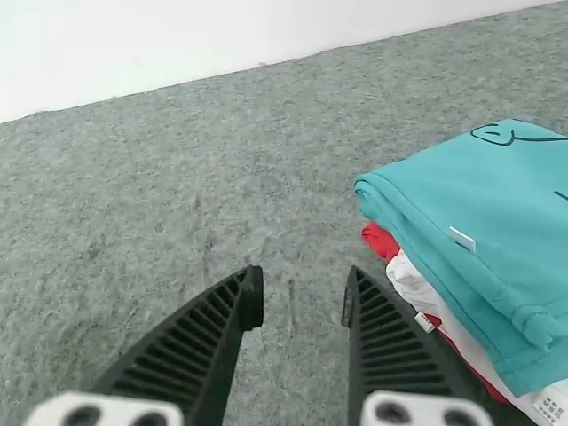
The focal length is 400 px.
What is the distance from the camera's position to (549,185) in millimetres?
234

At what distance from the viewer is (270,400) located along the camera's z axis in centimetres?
26.6

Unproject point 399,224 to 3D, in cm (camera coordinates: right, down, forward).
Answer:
(7.1, 0.9, 24.0)

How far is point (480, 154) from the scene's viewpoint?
0.871ft

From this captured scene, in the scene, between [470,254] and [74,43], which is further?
[74,43]

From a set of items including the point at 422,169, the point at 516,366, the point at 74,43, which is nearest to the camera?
the point at 516,366

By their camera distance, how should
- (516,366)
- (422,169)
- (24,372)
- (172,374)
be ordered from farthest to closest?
1. (24,372)
2. (422,169)
3. (516,366)
4. (172,374)

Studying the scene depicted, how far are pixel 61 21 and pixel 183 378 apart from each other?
549mm

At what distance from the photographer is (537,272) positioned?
190 millimetres

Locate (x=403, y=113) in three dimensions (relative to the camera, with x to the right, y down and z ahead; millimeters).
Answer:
(123, -96, 403)

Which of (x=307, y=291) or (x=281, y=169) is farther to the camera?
(x=281, y=169)

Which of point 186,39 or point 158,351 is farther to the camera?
point 186,39

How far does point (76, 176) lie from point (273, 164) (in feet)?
0.811

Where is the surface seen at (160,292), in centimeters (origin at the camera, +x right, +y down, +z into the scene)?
(-10.2, 7.1, 34.3)

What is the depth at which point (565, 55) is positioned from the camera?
402mm

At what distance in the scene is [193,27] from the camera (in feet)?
1.680

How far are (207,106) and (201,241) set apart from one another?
20.9cm

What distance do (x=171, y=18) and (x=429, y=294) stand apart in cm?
45.4

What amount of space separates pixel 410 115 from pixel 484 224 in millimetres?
209

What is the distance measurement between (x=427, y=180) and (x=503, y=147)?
0.211 feet

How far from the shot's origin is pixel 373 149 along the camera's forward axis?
0.381 meters

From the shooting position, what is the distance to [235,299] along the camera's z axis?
117 mm

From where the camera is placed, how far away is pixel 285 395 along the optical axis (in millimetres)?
265
